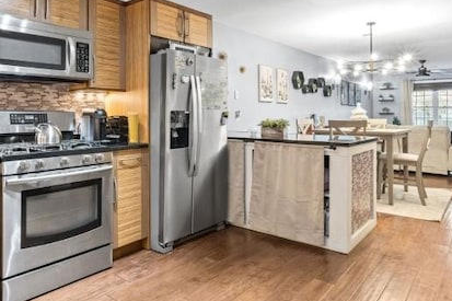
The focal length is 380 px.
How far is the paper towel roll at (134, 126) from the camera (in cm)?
330.9
